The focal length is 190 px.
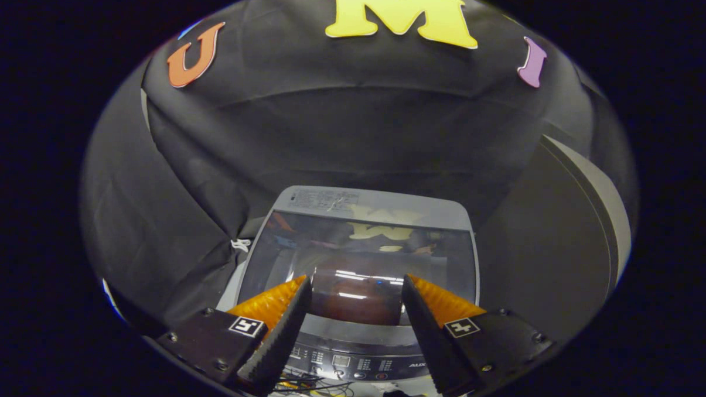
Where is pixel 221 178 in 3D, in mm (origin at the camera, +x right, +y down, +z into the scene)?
(-587, -110, 689)

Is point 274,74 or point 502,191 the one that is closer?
point 274,74

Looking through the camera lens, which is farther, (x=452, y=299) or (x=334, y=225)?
(x=334, y=225)

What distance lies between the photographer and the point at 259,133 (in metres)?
0.526

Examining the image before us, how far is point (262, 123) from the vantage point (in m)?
0.495

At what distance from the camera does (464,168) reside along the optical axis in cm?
59.2

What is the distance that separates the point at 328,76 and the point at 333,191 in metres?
0.341

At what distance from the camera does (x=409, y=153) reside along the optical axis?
566 mm

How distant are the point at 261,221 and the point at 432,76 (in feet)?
3.451

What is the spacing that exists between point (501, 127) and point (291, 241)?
699 mm

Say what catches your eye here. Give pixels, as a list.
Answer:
- glass lid (361,256)
- washing machine (355,338)

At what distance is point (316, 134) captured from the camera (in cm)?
53.4

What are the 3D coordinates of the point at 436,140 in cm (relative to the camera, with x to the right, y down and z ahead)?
(25.3, -20.7, 51.6)

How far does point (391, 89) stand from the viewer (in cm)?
39.5

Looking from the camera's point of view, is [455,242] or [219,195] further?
[219,195]

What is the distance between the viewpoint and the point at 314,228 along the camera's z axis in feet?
1.023

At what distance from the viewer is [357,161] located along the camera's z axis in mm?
615

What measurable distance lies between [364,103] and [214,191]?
779mm
